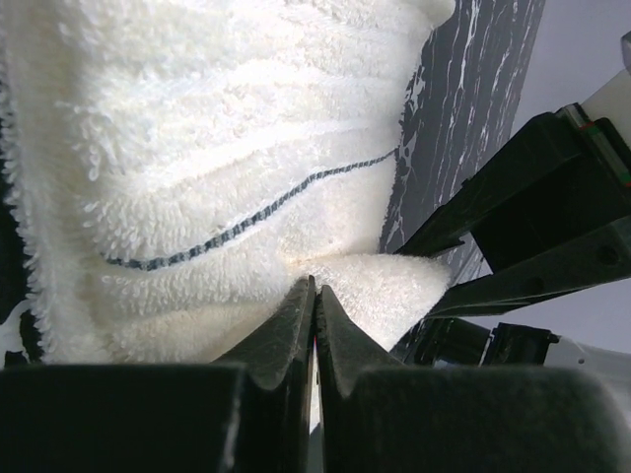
Q1. Is the point at 141,312 out past 20 centimetres from the camera? Reply YES or NO.
A1. NO

Q2. Is the point at 19,36 out past 3.8 centimetres from the camera? Reply YES or NO.
A2. YES

Q3. Is the point at 427,431 out past 7.4 centimetres from the camera? Reply YES or NO.
A3. NO

Q4. Is the point at 383,257 out past 9 centimetres from the camera? Reply YES or NO.
A4. YES

